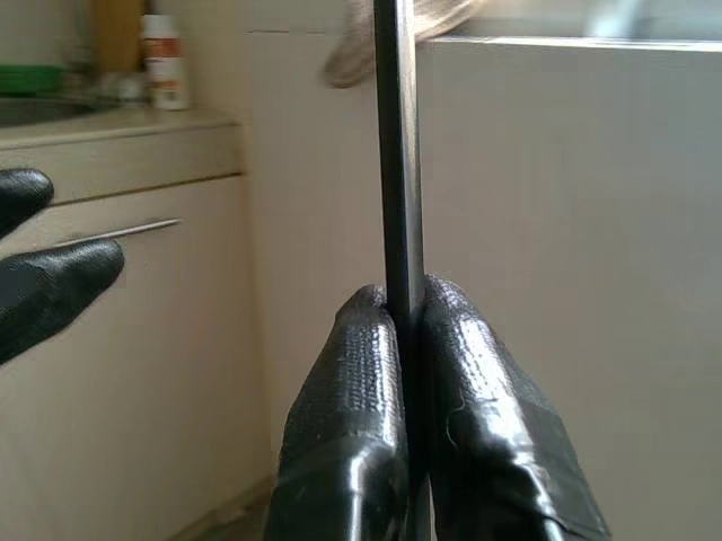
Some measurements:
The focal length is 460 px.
<question>Estimate depth: the point at (396, 145). Measure in inches. Roughly is fine. Answer in JSON.</question>
<answer>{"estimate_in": 3}</answer>
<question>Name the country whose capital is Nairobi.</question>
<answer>Kenya</answer>
<question>which is nearer, pixel (29, 277) or pixel (361, 361)
Answer in JSON.</question>
<answer>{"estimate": "pixel (361, 361)"}</answer>
<question>Which one is closer up, pixel (146, 220) or pixel (69, 17)? Answer in JSON.</question>
<answer>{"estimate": "pixel (146, 220)"}</answer>
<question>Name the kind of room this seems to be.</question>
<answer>Probably a kitchen</answer>
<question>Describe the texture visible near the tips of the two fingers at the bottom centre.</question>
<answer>Fine, ridged or woven-looking texture</answer>
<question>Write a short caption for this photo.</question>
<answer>Black gripper fingers holding a thin dark object</answer>
<question>how far pixel (410, 74) from pixel (29, 277)
Measure in inches. Roughly is fine. Answer in JSON.</question>
<answer>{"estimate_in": 5}</answer>
